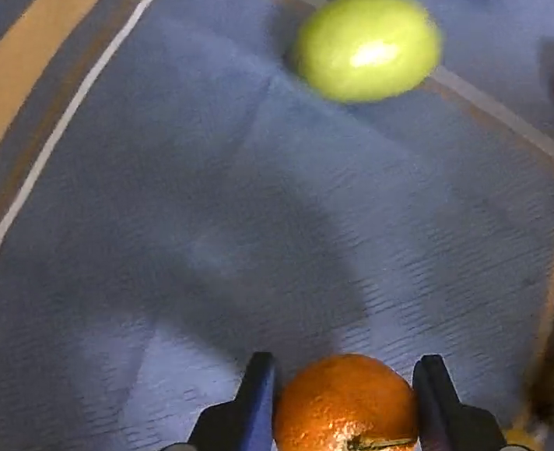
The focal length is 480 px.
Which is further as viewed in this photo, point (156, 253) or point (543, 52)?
point (543, 52)

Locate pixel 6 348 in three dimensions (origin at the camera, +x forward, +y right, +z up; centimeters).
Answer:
(13.1, -8.7, -3.8)

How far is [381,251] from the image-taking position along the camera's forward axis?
0.156 m

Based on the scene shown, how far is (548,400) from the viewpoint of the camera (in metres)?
0.139

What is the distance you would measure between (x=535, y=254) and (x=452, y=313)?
0.046 meters

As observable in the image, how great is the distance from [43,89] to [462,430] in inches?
6.49

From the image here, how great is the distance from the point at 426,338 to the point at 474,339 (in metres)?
0.019

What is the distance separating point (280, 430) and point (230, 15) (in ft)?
0.475

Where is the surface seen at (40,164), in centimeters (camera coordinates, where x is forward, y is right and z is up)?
(14.7, -8.0, 2.1)

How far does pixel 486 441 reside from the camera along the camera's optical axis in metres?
0.076

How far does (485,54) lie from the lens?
0.607 ft

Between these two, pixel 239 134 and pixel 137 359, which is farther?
pixel 239 134

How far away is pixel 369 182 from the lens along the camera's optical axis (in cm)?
16.1

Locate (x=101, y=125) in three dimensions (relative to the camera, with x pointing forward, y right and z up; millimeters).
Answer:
(153, -60, 34)

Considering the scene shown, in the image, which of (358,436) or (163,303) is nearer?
(358,436)

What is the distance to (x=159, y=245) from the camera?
0.146 m

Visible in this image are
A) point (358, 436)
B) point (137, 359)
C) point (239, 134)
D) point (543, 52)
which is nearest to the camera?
point (358, 436)

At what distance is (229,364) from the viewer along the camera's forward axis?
141mm

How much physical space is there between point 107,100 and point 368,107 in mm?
93

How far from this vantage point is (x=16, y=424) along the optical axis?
125 millimetres

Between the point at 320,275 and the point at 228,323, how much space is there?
1.31 inches

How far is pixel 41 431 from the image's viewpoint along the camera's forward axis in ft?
0.414

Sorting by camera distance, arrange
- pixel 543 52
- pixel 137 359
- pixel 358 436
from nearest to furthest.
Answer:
pixel 358 436 < pixel 137 359 < pixel 543 52
